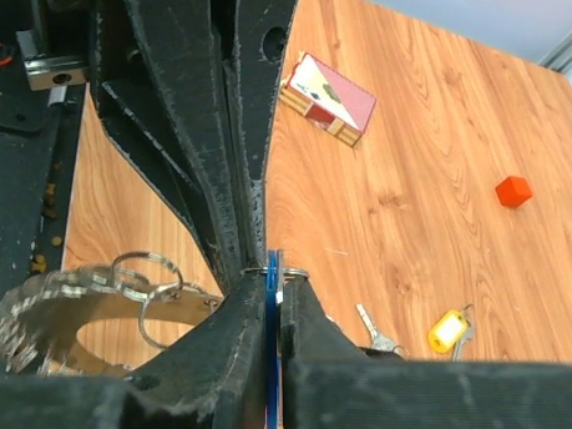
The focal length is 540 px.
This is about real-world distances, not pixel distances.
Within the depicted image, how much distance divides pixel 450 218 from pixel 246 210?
1.377 feet

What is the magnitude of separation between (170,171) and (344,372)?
15.4 cm

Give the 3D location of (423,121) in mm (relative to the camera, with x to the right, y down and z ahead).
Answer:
(156, -105, 604)

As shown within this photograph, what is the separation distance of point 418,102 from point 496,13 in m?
0.298

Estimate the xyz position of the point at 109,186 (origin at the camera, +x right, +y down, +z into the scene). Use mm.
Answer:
(-128, -20, 392)

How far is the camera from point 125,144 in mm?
181

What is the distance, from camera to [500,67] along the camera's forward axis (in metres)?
0.758

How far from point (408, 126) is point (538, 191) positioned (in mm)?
190

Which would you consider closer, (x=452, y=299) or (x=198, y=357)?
(x=198, y=357)

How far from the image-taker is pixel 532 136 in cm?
69.6

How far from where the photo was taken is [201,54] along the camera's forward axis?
0.433 ft

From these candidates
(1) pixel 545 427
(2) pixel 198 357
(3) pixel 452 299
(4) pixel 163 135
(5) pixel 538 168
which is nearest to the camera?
(1) pixel 545 427

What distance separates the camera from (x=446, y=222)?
1.737 ft

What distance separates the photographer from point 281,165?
0.474 metres

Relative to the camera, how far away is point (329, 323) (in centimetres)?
10.2

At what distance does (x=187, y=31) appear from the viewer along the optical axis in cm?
12.6

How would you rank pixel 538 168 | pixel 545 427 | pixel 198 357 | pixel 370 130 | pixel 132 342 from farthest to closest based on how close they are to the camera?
1. pixel 538 168
2. pixel 370 130
3. pixel 132 342
4. pixel 198 357
5. pixel 545 427

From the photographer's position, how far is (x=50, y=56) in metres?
0.169

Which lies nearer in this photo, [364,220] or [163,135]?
[163,135]

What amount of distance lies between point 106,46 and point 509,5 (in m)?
0.793

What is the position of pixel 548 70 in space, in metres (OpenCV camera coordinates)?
(0.412, -0.225, 0.824)

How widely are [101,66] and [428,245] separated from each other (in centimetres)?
40.1

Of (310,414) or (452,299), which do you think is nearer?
(310,414)
